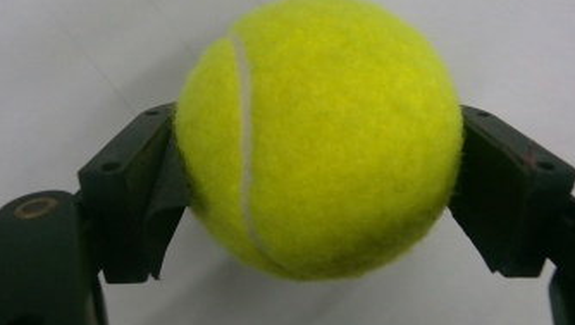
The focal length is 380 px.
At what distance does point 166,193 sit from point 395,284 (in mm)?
101

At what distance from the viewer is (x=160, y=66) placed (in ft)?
0.44

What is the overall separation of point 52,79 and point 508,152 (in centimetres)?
14.3

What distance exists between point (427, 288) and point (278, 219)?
0.344ft

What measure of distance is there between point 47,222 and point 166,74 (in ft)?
0.26

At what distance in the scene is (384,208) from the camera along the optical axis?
0.207ft

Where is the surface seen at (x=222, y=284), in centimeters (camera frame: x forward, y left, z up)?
(13.9, 2.4, -4.5)

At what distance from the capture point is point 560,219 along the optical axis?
0.07m

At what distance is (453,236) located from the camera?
0.467ft

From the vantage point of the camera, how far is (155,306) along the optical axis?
13.8 cm

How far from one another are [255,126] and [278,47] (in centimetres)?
1.5

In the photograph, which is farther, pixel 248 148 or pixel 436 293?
pixel 436 293

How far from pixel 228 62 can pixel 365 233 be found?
3.8 centimetres

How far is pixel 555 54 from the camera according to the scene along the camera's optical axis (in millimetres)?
141

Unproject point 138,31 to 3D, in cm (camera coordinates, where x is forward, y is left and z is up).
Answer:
(13.3, 5.3, 4.7)

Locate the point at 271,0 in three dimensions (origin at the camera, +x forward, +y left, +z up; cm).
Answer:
(13.4, 0.6, 5.9)

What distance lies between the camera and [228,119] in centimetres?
6.3

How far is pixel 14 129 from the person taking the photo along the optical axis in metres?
0.13

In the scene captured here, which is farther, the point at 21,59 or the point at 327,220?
the point at 21,59

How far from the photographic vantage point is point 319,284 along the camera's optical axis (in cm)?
14.1

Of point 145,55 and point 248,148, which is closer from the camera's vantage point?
point 248,148
